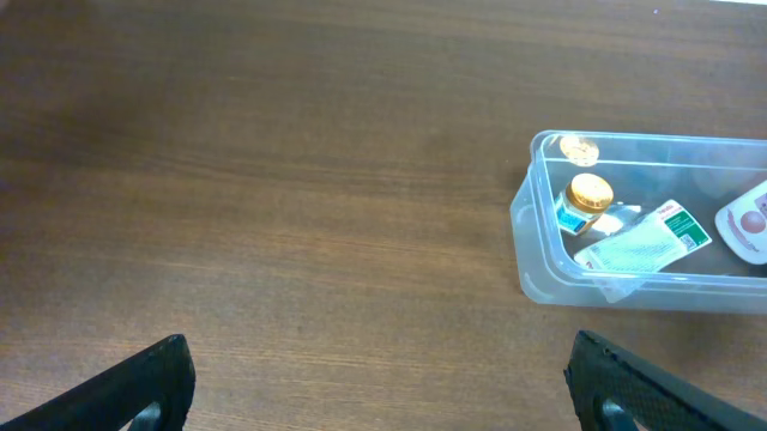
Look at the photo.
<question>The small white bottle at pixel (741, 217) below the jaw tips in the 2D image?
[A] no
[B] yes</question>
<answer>[A] no</answer>
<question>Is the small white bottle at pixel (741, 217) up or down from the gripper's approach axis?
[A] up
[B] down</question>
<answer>[B] down</answer>
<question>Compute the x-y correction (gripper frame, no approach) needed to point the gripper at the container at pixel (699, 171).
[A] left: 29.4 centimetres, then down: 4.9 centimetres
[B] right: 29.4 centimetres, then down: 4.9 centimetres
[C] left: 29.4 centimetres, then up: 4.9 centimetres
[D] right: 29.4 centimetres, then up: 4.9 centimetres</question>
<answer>[B] right: 29.4 centimetres, then down: 4.9 centimetres</answer>
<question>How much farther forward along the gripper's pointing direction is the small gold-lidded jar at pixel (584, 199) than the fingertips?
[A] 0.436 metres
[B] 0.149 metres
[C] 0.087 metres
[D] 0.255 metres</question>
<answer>[D] 0.255 metres</answer>
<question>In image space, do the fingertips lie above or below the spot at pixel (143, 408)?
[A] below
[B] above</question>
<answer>[B] above</answer>
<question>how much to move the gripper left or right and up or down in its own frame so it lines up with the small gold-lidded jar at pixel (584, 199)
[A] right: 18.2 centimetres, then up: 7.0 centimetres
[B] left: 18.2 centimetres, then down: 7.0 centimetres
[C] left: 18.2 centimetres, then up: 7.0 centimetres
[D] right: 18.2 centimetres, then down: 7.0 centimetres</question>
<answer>[D] right: 18.2 centimetres, then down: 7.0 centimetres</answer>
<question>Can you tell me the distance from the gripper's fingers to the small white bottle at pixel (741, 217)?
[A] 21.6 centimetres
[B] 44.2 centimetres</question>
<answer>[B] 44.2 centimetres</answer>
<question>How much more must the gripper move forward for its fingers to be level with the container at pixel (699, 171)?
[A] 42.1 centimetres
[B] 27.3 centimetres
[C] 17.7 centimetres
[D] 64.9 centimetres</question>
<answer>[B] 27.3 centimetres</answer>
